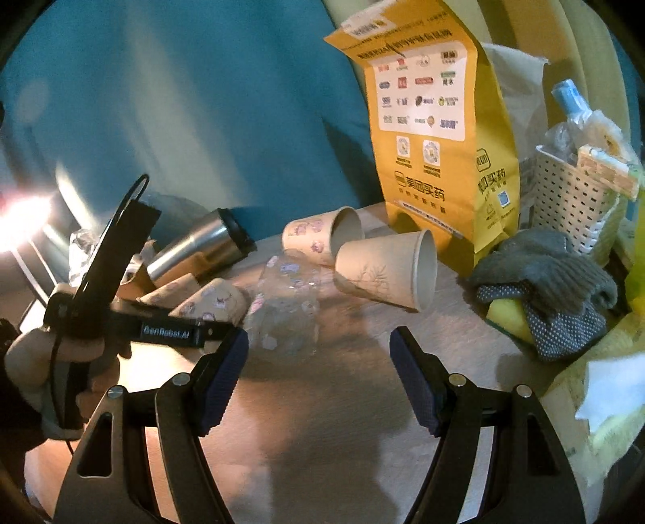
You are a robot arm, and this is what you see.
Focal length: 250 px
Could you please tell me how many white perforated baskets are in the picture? Just one
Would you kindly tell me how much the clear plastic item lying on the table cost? The photo can't show its price
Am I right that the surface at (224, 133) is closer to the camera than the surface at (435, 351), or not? no
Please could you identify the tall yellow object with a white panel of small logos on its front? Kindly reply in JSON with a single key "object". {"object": "paper bag"}
